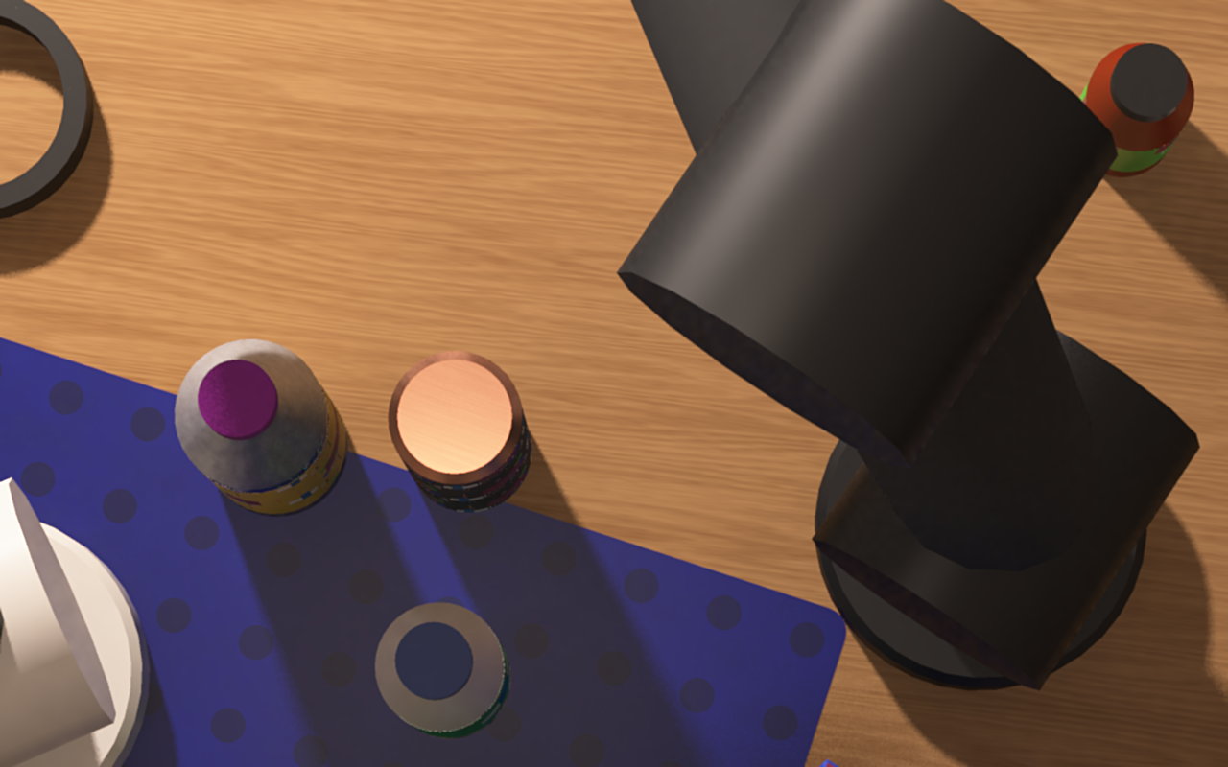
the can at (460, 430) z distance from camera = 6 ft
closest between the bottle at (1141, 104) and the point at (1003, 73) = The point at (1003, 73)
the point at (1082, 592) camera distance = 5 ft
